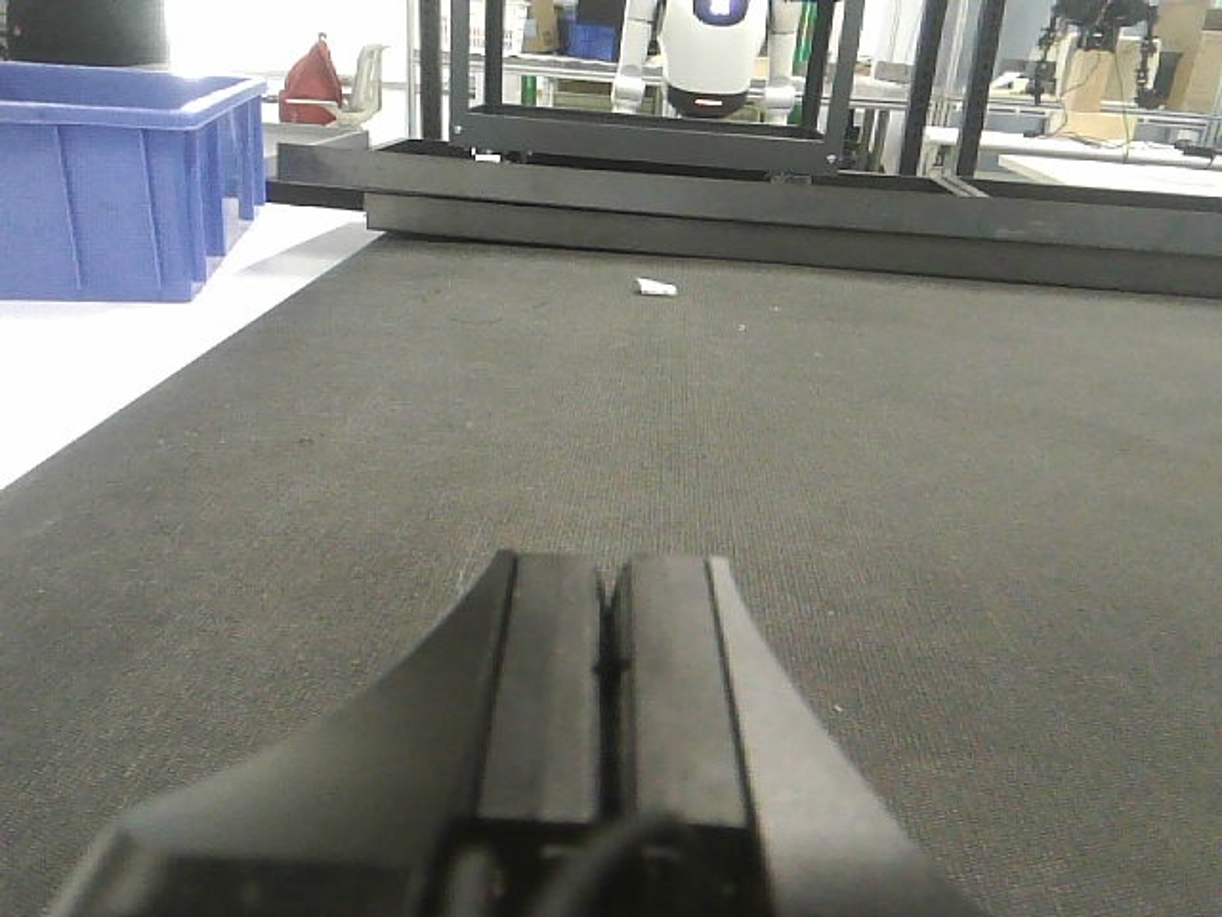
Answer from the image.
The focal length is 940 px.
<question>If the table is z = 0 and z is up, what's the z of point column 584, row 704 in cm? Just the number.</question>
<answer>16.1</answer>
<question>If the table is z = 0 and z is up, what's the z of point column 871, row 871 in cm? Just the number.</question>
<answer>16.4</answer>
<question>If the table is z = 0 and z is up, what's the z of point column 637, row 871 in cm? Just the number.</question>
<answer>15.9</answer>
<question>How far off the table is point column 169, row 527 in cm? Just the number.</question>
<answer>0.0</answer>
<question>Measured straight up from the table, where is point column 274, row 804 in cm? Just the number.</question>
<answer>16.5</answer>
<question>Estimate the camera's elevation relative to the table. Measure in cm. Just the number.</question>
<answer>21.7</answer>
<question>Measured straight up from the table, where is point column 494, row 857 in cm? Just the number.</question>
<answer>16.0</answer>
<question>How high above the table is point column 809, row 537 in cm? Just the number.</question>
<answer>0.0</answer>
